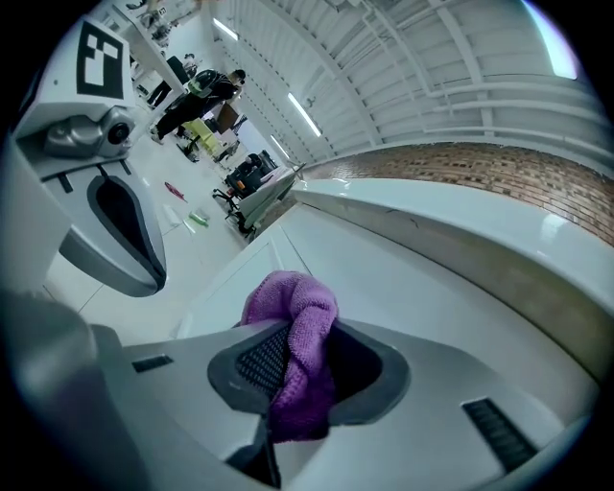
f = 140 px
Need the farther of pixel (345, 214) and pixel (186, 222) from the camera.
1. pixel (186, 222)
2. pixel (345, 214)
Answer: 1
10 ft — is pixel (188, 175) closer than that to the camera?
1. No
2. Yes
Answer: 2
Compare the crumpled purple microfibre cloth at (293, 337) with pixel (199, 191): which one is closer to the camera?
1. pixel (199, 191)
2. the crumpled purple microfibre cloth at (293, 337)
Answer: 2
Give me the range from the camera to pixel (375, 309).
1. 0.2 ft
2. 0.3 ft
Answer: 2
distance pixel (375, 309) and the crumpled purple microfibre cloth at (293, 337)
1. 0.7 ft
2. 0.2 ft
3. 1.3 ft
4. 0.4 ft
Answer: 2
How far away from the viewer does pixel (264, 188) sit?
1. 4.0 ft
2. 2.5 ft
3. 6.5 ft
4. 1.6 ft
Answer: 3
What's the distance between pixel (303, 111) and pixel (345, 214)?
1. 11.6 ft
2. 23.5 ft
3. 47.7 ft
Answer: 1
